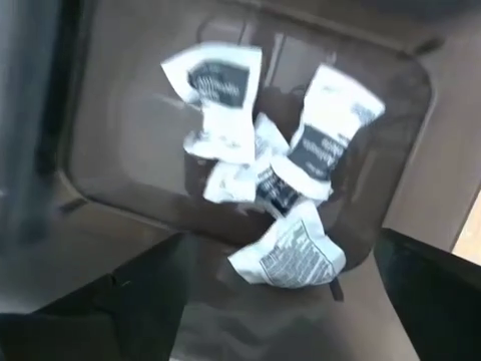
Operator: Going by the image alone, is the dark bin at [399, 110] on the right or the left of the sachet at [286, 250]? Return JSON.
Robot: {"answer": "right"}
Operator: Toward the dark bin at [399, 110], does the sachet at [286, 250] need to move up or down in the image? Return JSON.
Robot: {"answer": "up"}
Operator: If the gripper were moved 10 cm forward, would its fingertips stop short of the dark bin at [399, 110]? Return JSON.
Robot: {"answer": false}
